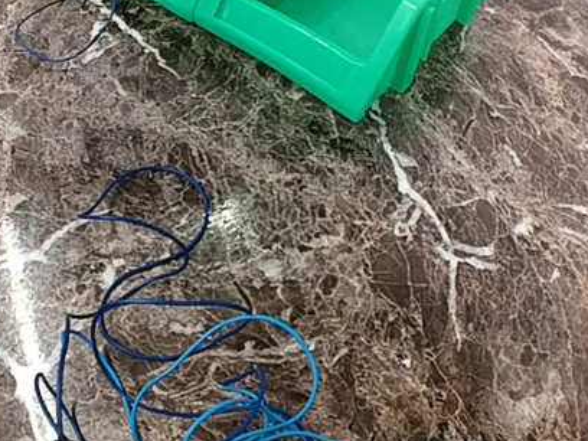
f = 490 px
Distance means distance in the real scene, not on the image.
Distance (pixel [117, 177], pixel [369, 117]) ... 0.146 metres
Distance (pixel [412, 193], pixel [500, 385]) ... 0.107 metres
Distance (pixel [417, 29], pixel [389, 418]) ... 0.187 metres
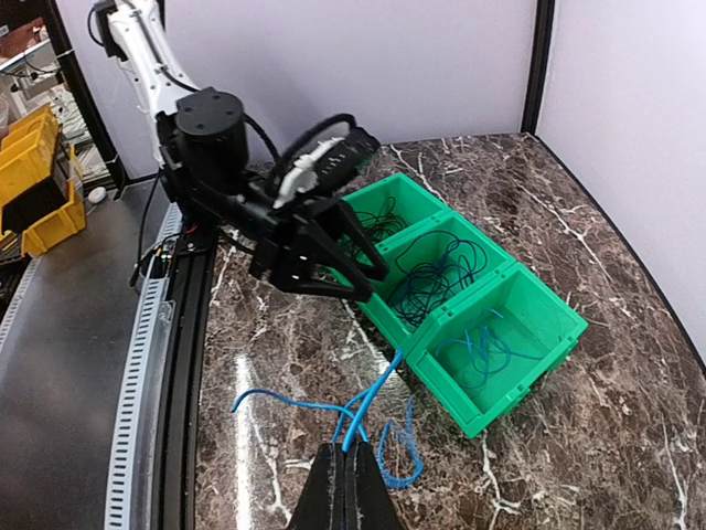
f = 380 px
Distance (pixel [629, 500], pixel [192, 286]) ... 0.673 metres
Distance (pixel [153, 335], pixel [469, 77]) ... 0.804 metres
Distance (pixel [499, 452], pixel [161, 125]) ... 0.503 metres
